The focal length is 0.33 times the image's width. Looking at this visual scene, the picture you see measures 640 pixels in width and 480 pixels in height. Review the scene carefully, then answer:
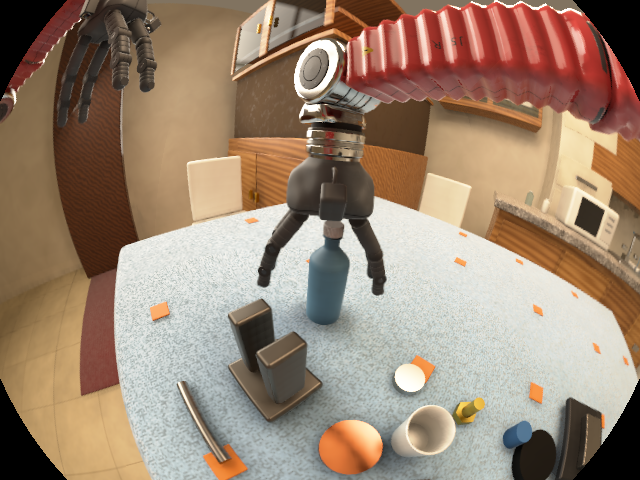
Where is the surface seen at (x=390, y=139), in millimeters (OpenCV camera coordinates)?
(548, -781, 1443)

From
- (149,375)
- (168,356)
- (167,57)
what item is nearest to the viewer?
(149,375)

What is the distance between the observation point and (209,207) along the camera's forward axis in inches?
52.00

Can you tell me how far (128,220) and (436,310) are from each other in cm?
219.1

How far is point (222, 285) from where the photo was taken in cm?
36.6

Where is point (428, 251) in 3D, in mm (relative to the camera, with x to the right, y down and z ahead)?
(317, 34, 558)

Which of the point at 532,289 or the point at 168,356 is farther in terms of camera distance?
the point at 532,289

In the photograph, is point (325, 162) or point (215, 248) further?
point (215, 248)

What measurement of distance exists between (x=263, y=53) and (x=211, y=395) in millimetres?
1827

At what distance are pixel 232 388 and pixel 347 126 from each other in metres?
0.32

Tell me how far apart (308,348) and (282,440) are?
0.14m

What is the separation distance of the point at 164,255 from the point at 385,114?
5.051 feet

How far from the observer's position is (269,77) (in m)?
1.21

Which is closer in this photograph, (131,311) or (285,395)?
(285,395)

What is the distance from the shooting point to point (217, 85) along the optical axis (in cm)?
164.1

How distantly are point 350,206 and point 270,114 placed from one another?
1.48 m

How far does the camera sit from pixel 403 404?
190 millimetres

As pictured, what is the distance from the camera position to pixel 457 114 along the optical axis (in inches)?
72.45

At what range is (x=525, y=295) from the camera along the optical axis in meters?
0.37

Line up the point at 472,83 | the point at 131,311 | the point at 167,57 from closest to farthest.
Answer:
the point at 472,83 < the point at 131,311 < the point at 167,57

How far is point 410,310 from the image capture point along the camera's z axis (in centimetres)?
34.6

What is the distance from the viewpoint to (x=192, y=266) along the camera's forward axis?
15.88 inches

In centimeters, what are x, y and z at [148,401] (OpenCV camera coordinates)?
(-21.3, 20.1, 14.1)
